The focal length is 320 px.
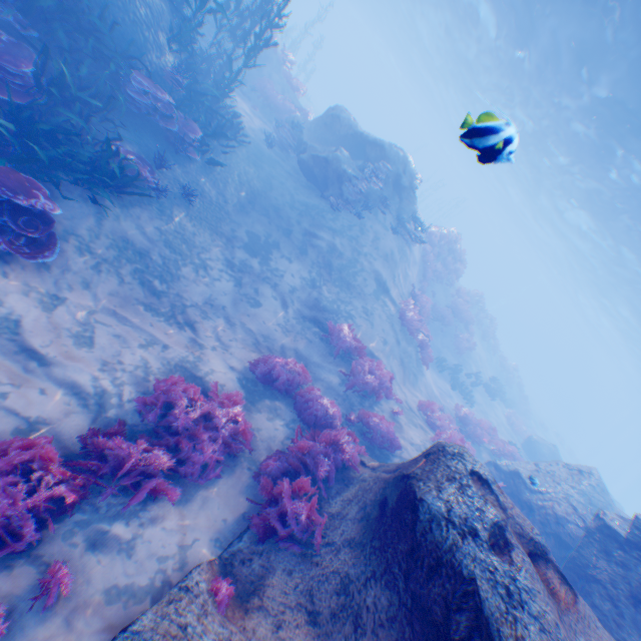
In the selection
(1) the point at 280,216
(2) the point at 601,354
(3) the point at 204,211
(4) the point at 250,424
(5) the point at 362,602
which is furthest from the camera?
(2) the point at 601,354

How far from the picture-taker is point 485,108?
29656 mm

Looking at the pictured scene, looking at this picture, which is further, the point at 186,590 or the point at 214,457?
the point at 214,457

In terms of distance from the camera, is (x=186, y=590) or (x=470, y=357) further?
(x=470, y=357)

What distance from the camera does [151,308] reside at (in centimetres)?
759

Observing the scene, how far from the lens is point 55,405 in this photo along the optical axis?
5098mm

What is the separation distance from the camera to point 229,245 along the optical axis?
9.98 m

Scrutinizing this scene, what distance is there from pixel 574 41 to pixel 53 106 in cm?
1987

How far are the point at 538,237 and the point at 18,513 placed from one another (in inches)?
2174

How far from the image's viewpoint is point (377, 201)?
49.9 ft

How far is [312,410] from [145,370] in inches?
150

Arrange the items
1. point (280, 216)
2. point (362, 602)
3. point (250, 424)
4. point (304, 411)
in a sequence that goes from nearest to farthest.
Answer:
point (362, 602) < point (250, 424) < point (304, 411) < point (280, 216)

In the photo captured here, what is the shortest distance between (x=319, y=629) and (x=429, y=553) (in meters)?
1.80

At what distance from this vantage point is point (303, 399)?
8.13m

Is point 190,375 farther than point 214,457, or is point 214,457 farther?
point 190,375

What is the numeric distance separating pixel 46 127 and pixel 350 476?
30.0ft

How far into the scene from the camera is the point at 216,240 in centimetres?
968

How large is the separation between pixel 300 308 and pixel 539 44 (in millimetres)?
18936

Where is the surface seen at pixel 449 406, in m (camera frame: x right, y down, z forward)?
(6.68, 4.45, 16.64)

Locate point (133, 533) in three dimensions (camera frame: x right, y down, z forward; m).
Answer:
(-2.57, 2.93, 4.42)

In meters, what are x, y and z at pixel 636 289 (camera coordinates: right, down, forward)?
(25.77, -2.49, 26.14)

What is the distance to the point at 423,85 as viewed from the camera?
152 ft

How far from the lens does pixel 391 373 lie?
37.0 ft
